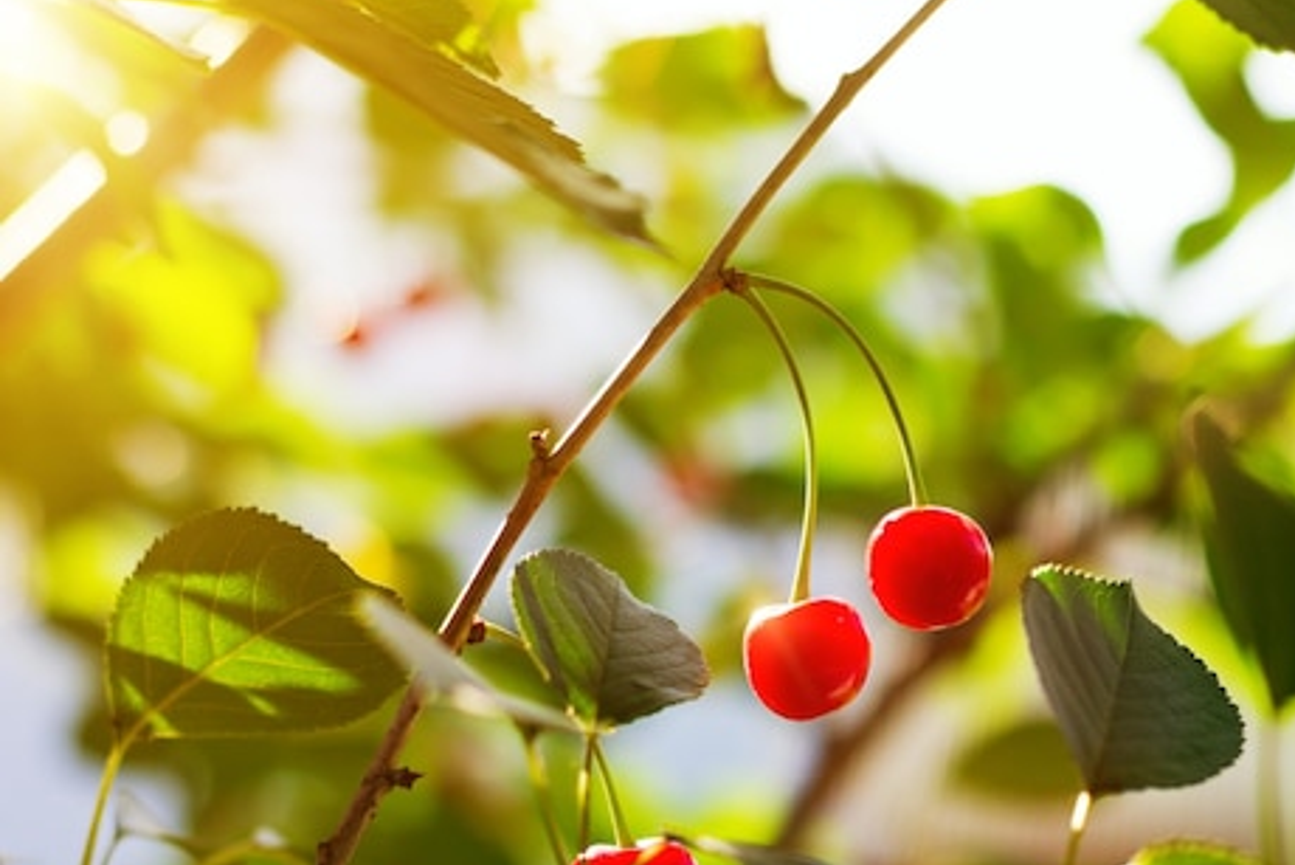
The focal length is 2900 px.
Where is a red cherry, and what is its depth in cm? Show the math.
Location: (806, 657)
Edges: (747, 669), (868, 643)
Span in pixels = sqrt((868 - 747)^2 + (669 - 643)^2) = 124 px
True span ≈ 2.0 cm
Distance from the camera = focal length * true span / span in pixels = 2900 * 2.0 / 124 = 46.8 cm
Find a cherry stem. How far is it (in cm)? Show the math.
Location: (806, 438)
Edges: (744, 274), (806, 598)
Span in pixels = sqrt((806 - 744)^2 + (598 - 274)^2) = 330 px
True span ≈ 5.6 cm
Distance from the camera = focal length * true span / span in pixels = 2900 * 5.6 / 330 = 49.2 cm
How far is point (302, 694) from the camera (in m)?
0.434
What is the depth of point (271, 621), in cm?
42.9
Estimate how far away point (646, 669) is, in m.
0.400
